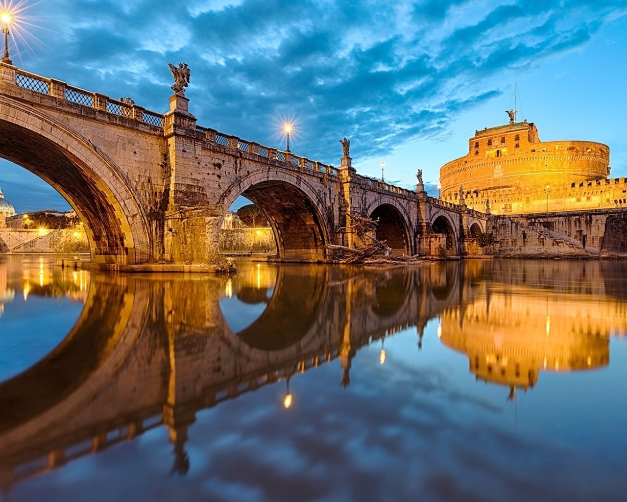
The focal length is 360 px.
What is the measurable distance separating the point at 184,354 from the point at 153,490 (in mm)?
2034

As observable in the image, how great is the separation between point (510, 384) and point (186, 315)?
169 inches

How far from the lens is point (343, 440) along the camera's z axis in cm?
198

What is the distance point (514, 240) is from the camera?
1727 inches

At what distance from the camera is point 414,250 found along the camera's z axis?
31672mm

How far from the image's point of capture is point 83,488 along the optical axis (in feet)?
5.13

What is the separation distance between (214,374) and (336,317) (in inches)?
107

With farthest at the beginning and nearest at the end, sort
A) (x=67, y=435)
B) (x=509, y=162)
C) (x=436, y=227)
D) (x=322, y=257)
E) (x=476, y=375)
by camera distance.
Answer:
(x=509, y=162) > (x=436, y=227) > (x=322, y=257) > (x=476, y=375) > (x=67, y=435)

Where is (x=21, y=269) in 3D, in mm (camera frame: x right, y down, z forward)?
(-14030, 882, 17109)

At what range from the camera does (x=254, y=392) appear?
2664 millimetres

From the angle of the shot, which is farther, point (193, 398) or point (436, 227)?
point (436, 227)

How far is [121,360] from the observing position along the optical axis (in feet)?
10.8

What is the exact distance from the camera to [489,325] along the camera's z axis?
4844 millimetres

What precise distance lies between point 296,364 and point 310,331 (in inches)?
49.3

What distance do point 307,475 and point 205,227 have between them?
11.6 metres

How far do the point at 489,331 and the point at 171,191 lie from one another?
13050 mm

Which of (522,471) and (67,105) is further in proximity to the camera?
(67,105)

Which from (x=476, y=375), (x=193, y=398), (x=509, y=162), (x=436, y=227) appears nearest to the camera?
(x=193, y=398)

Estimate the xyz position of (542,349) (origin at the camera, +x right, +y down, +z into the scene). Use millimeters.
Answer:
(2403, 1030, 3738)

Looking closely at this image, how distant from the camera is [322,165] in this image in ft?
74.5

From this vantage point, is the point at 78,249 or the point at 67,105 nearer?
the point at 67,105

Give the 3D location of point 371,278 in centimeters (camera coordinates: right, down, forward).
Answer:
(197, 92, 1211)

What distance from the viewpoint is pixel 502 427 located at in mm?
2127
